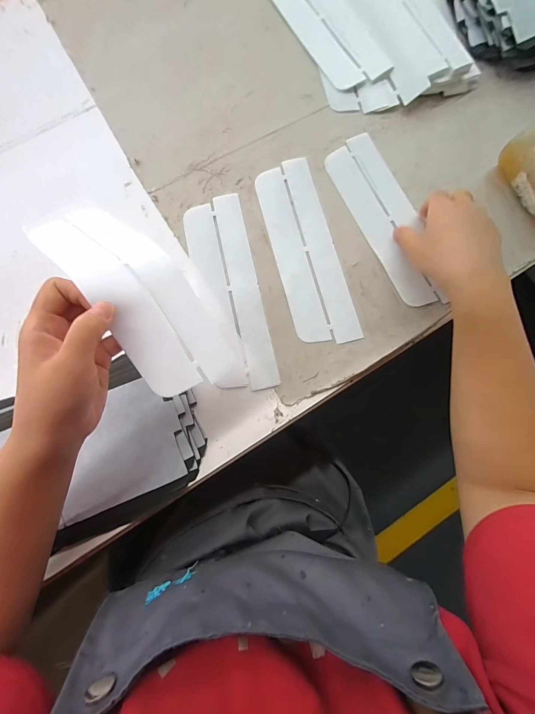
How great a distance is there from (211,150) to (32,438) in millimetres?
357

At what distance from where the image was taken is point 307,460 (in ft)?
1.540

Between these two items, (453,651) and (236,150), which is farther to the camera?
(236,150)

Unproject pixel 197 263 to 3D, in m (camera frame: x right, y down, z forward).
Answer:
(-0.078, -0.105, 0.336)

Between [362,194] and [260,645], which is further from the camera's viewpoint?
[362,194]

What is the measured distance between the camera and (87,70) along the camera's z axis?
373 mm

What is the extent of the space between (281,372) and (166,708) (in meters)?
0.240

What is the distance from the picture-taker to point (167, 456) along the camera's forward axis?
0.956 ft

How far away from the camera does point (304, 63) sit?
38.6 cm

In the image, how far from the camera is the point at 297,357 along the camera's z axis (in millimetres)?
321

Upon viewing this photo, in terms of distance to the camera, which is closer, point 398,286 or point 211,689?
point 211,689

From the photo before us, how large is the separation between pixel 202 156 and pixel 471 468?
1.462 ft

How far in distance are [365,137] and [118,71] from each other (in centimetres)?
32.0

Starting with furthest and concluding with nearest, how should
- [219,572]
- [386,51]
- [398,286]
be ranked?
[386,51] → [398,286] → [219,572]

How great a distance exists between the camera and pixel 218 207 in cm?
35.1

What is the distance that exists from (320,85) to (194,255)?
0.279 meters

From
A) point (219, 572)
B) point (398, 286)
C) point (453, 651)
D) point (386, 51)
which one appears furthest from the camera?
point (386, 51)

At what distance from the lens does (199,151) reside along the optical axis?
0.362 metres

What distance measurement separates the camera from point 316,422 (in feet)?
1.603

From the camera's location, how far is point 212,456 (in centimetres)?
30.2

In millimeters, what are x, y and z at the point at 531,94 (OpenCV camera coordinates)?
(339, -336, 383)

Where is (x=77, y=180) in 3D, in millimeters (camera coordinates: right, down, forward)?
(-226, -210, 356)

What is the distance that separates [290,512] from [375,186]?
401 millimetres
